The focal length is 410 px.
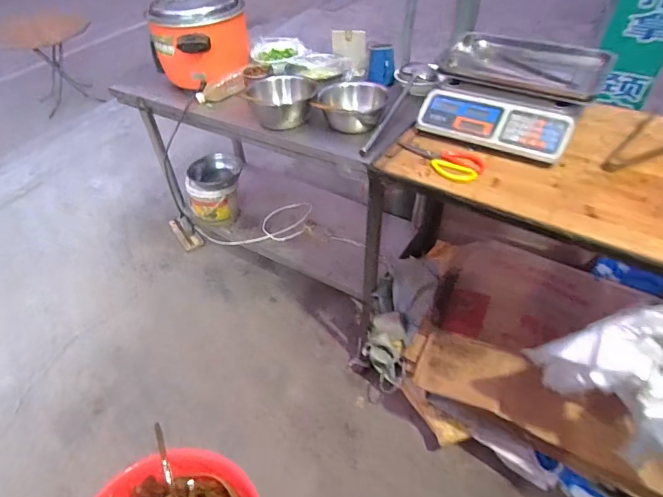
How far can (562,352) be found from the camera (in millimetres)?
825

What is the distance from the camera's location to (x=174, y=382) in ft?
4.698

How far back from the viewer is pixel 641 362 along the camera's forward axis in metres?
0.735

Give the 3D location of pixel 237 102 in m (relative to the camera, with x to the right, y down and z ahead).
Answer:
(-0.314, -0.479, 1.322)

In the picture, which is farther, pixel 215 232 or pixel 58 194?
pixel 58 194

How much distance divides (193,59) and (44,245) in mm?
1352

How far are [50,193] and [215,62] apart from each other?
1.528m

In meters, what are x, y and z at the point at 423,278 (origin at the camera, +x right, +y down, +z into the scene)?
(0.300, 0.100, 1.376)

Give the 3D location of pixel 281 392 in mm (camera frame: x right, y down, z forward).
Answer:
(-181, 506, 1425)

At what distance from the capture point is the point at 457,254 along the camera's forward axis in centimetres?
146.3

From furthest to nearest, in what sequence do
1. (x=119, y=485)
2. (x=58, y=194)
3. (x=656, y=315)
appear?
(x=58, y=194)
(x=656, y=315)
(x=119, y=485)

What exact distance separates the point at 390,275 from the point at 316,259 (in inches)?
13.11

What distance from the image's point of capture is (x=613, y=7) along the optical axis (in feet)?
4.049

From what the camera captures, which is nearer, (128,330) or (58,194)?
(128,330)

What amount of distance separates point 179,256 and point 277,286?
0.496 m

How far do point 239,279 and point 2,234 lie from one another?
1.348 metres

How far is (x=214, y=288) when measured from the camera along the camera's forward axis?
173.8 cm

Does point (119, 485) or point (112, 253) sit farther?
point (112, 253)

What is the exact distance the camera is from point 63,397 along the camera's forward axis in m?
1.397

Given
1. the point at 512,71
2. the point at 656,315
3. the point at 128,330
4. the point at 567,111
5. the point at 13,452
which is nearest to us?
the point at 656,315

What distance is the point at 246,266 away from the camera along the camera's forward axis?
6.059ft

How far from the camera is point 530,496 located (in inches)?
45.11

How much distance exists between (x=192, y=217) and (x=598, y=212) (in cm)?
152.1
